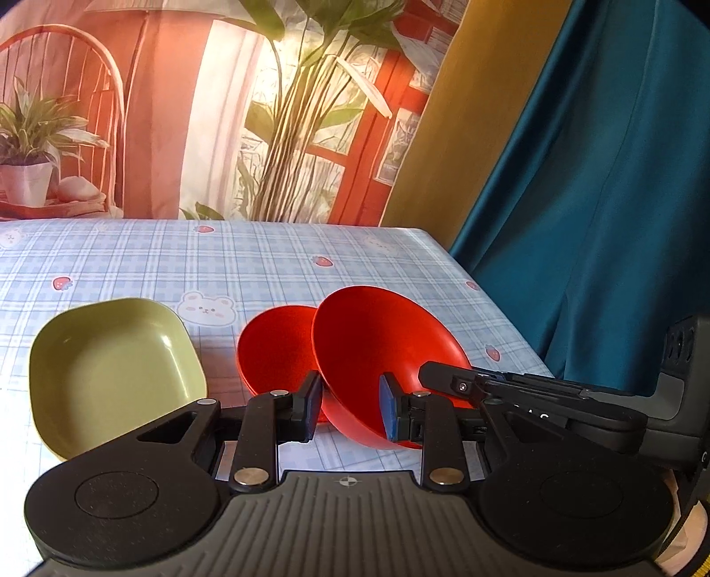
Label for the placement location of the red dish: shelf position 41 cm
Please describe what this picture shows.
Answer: A black gripper holds a red, round dish above a checked tabletop, with another red dish and an olive-yellow dish nearby, a backdrop of plants and a chair behind, and a blue curtain to the right.
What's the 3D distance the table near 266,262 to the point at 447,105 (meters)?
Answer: Approximately 0.443 m.
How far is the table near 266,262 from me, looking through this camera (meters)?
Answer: Approximately 0.411 m.
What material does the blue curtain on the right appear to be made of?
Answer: Woven fabric
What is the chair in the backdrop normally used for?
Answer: Sitting
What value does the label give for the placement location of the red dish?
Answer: The label gives a value of 41 cm.
